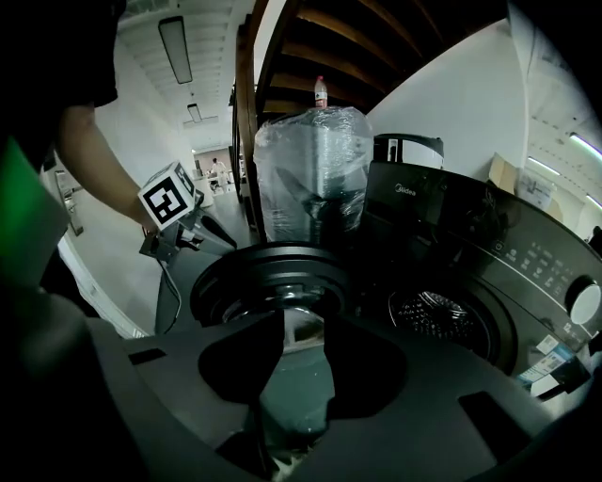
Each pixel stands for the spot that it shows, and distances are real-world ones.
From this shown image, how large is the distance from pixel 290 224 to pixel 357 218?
38.9cm

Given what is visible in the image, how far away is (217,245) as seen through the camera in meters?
0.23

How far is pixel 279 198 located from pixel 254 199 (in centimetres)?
80.8

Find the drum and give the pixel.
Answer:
(441,319)

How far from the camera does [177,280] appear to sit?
1.18 m

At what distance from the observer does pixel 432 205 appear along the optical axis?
198 millimetres

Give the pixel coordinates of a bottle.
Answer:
(322,91)

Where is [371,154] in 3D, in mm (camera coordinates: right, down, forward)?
(369, -470, 661)

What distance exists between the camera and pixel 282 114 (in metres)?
1.09

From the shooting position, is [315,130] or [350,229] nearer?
[315,130]

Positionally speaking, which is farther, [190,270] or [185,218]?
[190,270]

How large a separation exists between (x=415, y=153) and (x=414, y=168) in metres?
0.97

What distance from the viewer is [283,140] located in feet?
1.87

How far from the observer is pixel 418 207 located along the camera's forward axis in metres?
0.22

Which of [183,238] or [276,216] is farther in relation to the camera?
[276,216]

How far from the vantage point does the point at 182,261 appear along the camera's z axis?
142.8cm

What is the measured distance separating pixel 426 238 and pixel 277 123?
2.386 feet

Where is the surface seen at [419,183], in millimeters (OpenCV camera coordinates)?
(214, -108, 209)

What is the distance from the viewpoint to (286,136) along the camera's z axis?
1.800ft
